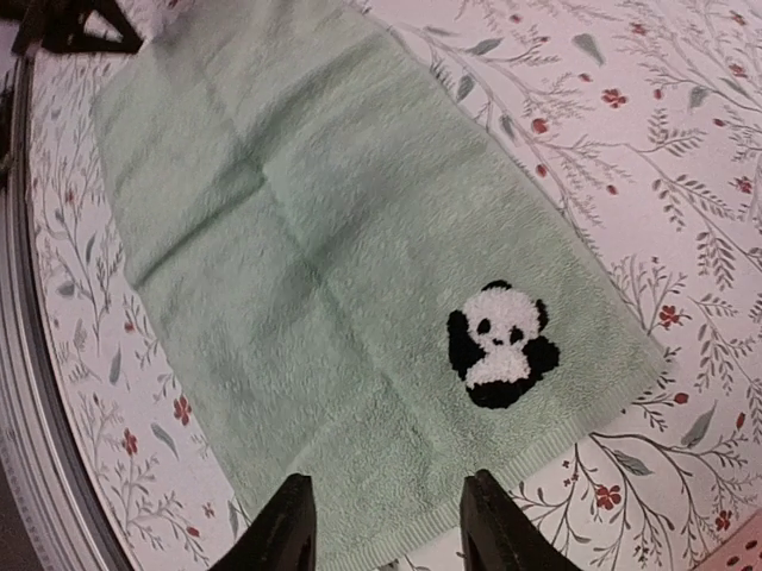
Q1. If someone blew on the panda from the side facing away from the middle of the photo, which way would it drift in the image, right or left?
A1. left

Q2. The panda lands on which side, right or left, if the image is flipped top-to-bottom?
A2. right

